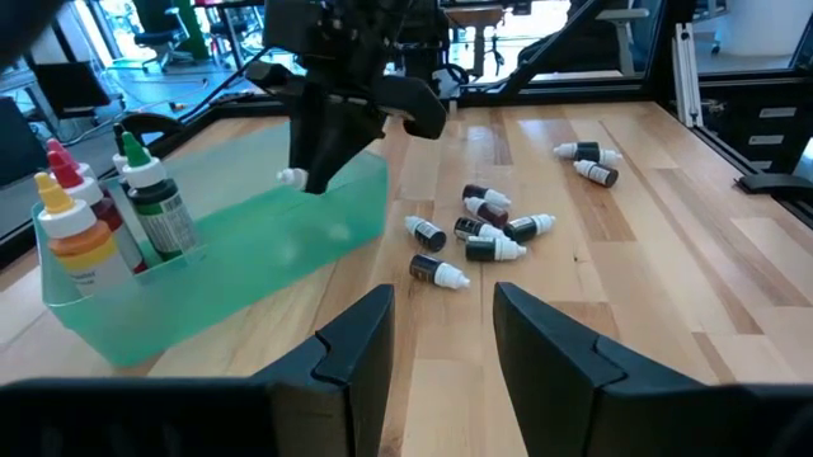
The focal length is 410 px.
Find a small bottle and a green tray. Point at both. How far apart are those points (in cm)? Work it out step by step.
Small bottle: at (430, 268), depth: about 31.3 cm
Green tray: at (277, 230), depth: about 30.3 cm
Gap in the image plane: about 11.6 cm
Depth gap = 31.3 - 30.3 = 1.0 cm
Total distance = sqrt(gap in the image plane^2 + depth gap^2) = sqrt(11.6^2 + 1.0^2) = 11.6 cm
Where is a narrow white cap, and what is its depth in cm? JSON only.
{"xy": [66, 224], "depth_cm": 26.0}
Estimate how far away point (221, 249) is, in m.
0.279
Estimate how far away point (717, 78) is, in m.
0.625
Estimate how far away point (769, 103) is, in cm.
60.2
